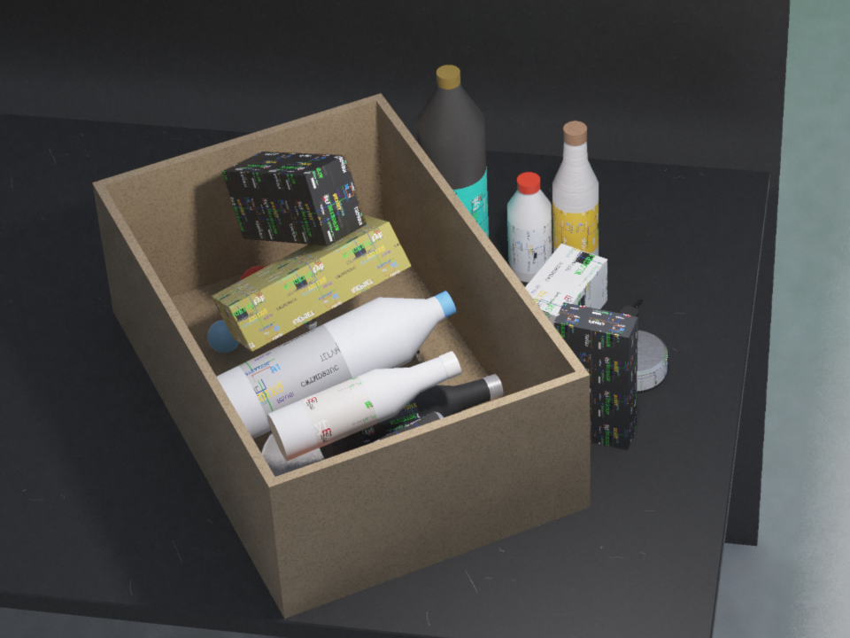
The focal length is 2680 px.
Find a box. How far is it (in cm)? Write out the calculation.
Position in the image: (295, 198)
Edges: (292, 242), (296, 154)
Span in the image = sqrt((296 - 292)^2 + (242 - 154)^2) = 88 px
Physical span ≈ 11.1 cm
Distance from the camera = focal length * physical span / span in the image = 2680 * 11.1 / 88 = 338.0 cm
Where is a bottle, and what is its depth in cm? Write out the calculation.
Position in the image: (529, 228)
Edges: (507, 226), (551, 226)
Span in the image = 551 - 507 = 44 px
Physical span ≈ 5.7 cm
Distance from the camera = focal length * physical span / span in the image = 2680 * 5.7 / 44 = 347.2 cm
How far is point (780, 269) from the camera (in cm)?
481.9
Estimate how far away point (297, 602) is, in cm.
312.5
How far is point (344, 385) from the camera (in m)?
3.14
